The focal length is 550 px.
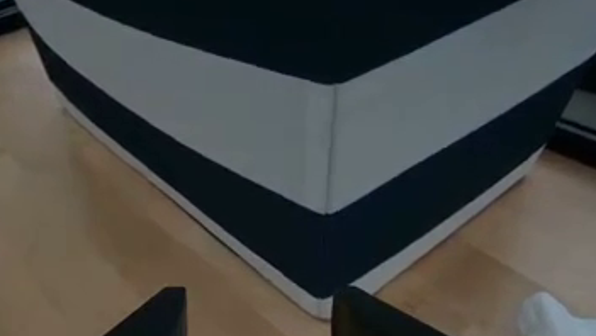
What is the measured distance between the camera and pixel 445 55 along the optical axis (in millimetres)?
238

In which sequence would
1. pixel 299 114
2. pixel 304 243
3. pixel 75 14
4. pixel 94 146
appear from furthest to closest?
pixel 94 146, pixel 75 14, pixel 304 243, pixel 299 114

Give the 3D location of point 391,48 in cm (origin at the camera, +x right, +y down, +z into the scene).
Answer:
(3.2, -4.3, 21.2)

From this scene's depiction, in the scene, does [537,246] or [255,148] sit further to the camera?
[537,246]

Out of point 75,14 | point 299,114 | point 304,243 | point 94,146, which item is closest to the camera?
point 299,114

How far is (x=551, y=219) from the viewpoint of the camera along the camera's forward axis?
14.67 inches

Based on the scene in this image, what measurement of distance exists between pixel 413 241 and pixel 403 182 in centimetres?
5.9

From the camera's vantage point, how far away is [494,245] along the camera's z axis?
13.86 inches

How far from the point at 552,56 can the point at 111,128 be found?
0.275 meters

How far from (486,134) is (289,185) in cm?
12.0

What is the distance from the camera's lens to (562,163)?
1.392 feet

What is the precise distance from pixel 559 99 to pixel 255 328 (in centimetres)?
22.3

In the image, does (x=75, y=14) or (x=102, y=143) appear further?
(x=102, y=143)

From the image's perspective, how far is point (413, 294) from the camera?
31.8cm

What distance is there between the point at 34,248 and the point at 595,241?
1.132 ft

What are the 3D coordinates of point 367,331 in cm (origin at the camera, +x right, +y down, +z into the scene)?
(1.1, 2.5, 8.7)

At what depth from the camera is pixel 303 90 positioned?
21.1 cm

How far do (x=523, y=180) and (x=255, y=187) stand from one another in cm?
21.8

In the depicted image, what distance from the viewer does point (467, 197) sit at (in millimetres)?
344

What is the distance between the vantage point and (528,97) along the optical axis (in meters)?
0.320

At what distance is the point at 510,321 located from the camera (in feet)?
0.999

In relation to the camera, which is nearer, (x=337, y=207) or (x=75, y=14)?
(x=337, y=207)

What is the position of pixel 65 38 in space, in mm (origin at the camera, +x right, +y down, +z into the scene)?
(-155, -87, 359)
